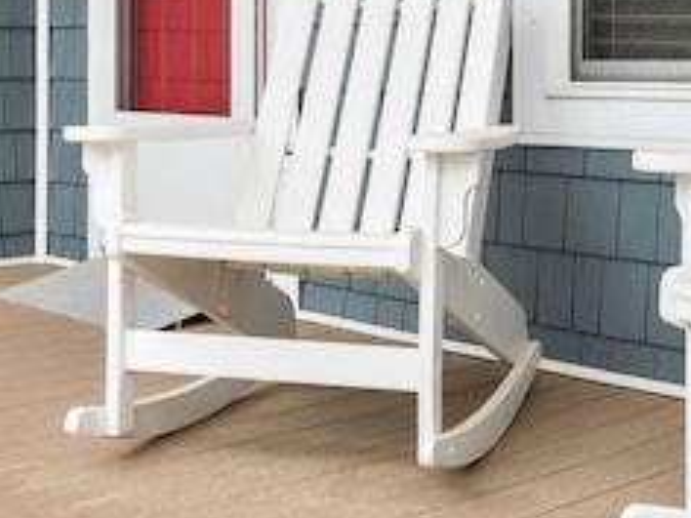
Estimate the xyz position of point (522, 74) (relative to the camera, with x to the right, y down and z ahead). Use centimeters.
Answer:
(41, -43, 328)

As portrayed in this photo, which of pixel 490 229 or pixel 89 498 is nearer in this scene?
pixel 89 498

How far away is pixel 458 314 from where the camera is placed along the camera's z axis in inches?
103

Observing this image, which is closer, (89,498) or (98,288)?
(89,498)

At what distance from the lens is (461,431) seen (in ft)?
8.40

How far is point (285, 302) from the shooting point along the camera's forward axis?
9.99 feet

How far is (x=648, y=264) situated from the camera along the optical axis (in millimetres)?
3099

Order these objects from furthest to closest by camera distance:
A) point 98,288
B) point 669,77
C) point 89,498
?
point 98,288 → point 669,77 → point 89,498

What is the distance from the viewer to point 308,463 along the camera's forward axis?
2.63 metres

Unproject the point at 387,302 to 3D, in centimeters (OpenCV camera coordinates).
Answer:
(11, 11, 377)

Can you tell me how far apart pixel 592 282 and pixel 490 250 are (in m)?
0.34

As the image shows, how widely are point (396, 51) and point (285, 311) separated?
0.60 meters

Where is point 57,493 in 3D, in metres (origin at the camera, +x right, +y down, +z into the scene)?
(-0.47, 0.38, 2.49)

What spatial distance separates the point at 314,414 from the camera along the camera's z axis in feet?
9.77

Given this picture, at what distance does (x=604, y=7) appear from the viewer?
3.17 m

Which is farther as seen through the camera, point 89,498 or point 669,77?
point 669,77

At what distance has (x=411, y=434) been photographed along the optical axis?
2.82 meters

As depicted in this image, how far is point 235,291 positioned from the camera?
2.91m

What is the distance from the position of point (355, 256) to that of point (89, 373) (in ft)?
3.90

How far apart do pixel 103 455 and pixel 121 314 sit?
26 cm

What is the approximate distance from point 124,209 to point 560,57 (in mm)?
1103

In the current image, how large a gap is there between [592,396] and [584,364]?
182 mm

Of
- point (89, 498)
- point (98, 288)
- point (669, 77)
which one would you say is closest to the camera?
point (89, 498)
